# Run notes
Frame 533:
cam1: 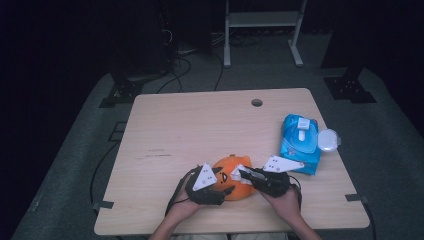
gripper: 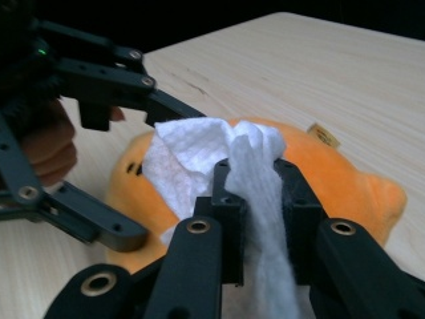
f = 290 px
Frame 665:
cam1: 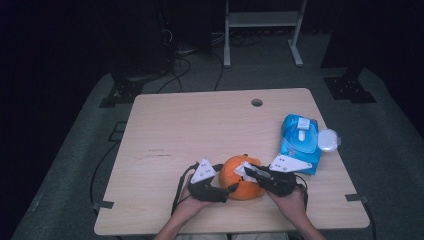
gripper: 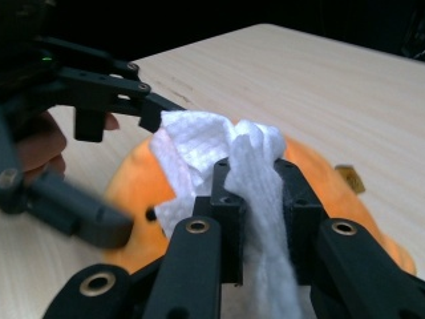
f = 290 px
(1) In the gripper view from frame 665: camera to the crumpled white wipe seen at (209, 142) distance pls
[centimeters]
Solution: 11.2
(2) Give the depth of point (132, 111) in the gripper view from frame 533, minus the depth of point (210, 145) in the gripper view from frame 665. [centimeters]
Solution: 24.9
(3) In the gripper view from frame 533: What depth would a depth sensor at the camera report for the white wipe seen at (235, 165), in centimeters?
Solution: 8.1
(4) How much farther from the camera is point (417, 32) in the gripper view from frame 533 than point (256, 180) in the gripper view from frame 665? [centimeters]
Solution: 126.4
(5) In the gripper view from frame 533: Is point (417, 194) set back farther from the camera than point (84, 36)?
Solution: Yes.
